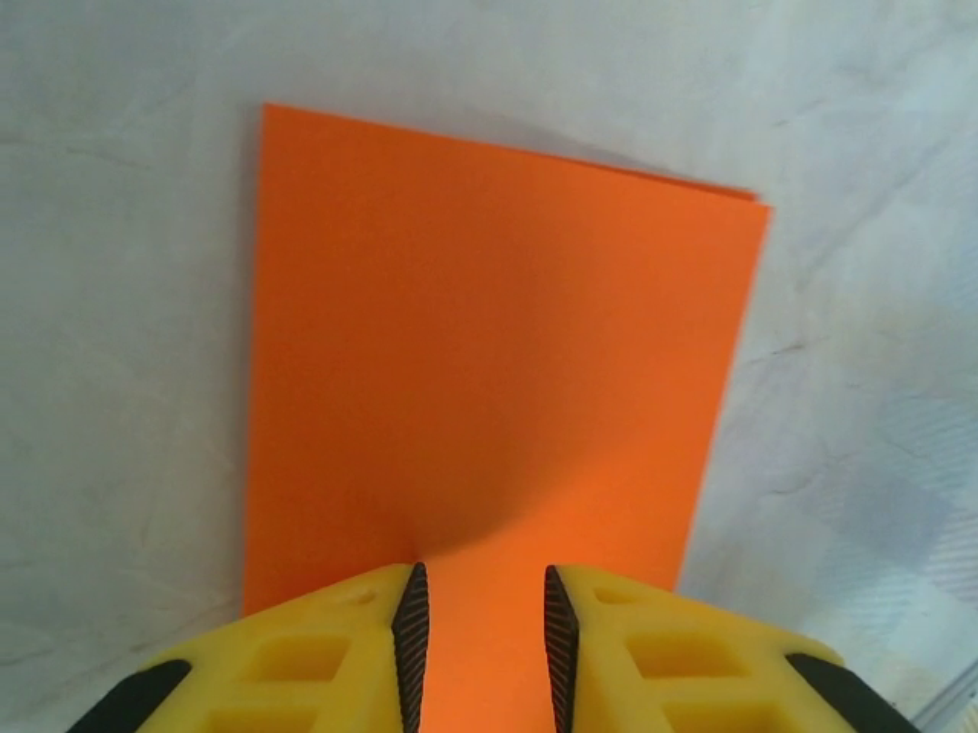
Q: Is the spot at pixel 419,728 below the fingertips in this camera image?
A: yep
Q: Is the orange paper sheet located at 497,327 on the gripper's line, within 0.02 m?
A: nope
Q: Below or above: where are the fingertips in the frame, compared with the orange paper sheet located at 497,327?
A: below
